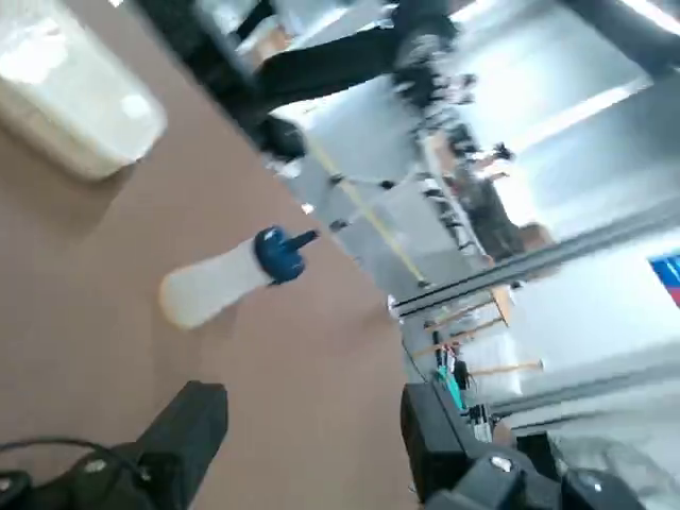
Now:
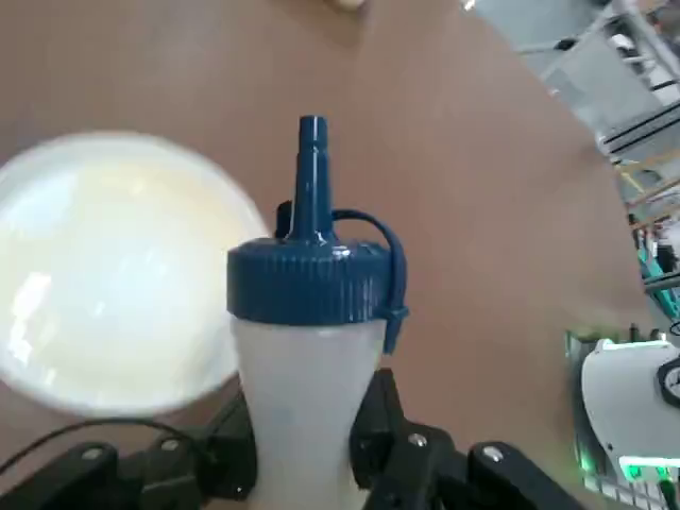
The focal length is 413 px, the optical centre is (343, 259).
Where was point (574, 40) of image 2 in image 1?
[394, 183]
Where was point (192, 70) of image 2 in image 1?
out of view
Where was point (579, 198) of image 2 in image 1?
[360, 374]
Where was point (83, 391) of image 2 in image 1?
out of view
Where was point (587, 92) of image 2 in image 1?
[403, 227]
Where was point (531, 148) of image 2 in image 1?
[314, 326]
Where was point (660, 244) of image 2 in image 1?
[456, 360]
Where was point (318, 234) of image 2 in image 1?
moved
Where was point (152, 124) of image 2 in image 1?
out of view
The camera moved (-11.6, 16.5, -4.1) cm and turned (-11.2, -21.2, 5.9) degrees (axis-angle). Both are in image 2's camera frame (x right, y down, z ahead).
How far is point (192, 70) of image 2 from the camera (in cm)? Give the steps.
In image 1: out of view, so can't triangulate
Depth ~ 36.0 cm
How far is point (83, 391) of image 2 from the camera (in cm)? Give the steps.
In image 1: out of view, so can't triangulate
Depth ~ 22.3 cm
